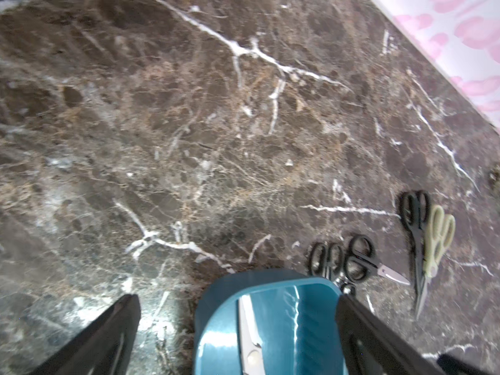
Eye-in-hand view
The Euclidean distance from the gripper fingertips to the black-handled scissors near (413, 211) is 40.8 cm.
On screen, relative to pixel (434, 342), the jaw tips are higher.
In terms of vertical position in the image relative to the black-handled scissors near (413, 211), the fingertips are further down.
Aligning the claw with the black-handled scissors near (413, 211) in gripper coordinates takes 30.7 cm right and 11.2 cm down.
